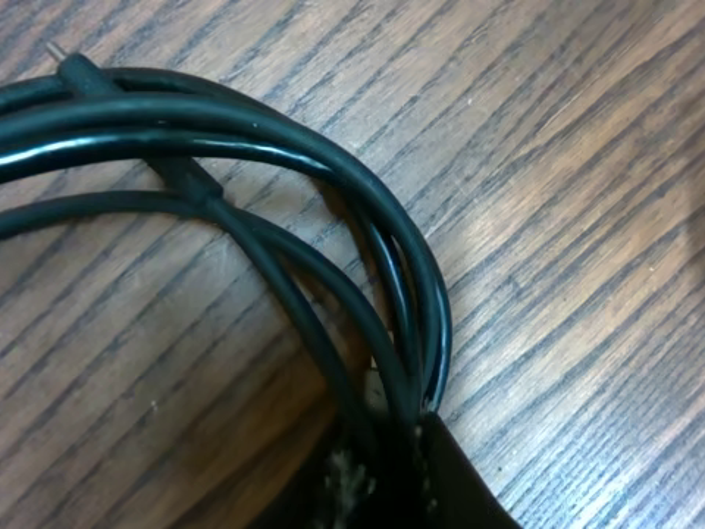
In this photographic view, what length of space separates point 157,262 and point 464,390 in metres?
0.070

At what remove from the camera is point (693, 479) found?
103 mm

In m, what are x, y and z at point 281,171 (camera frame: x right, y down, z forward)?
(-0.015, -0.020, 0.103)

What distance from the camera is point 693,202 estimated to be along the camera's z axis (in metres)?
0.107

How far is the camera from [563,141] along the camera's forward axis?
0.351ft

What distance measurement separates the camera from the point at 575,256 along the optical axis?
0.345ft

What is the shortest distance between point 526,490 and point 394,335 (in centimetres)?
4.6

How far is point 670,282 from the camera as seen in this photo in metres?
0.106

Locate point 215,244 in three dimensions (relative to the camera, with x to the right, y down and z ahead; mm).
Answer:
(-28, -4, 102)

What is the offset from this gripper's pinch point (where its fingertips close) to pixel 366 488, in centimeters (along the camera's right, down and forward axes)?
(-0.5, 0.4, -1.4)

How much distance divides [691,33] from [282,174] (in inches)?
4.17

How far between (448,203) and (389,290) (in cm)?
2.5

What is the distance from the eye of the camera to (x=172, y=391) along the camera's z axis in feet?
0.325

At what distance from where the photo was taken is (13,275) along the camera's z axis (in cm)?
9.9

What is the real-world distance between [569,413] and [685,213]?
0.055m

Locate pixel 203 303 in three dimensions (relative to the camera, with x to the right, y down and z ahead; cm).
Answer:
(-3.0, 0.8, 10.1)

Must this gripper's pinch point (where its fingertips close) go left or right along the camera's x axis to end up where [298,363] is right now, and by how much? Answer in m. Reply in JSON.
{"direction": "left", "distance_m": 0.019}

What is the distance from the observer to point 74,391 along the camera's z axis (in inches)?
3.87

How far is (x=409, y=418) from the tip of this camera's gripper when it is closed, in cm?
1.0

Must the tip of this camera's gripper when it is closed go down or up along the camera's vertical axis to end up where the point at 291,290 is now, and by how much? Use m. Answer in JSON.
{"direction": "up", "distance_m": 0.029}

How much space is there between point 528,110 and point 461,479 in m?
0.082

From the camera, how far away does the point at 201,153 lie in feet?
0.287
